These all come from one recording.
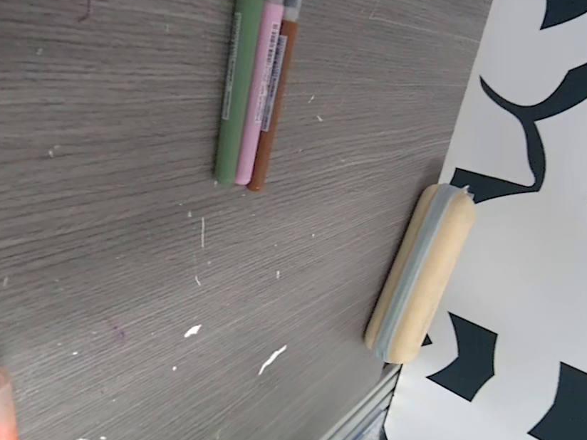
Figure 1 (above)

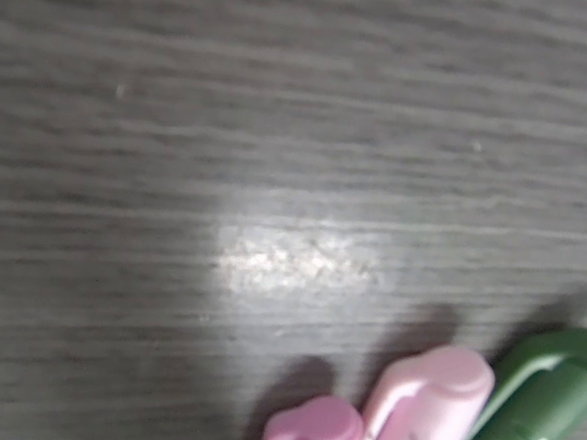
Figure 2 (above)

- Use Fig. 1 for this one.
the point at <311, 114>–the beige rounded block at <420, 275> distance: 9.9 inches
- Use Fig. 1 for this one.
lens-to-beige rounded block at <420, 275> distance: 19.7 inches
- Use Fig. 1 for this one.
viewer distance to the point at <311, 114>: 11.9 inches
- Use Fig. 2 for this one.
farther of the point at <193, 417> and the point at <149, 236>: the point at <193, 417>
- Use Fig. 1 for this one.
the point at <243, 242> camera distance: 11.1 inches
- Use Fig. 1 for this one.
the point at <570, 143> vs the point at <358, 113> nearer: the point at <358, 113>
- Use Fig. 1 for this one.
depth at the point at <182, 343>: 10.2 inches
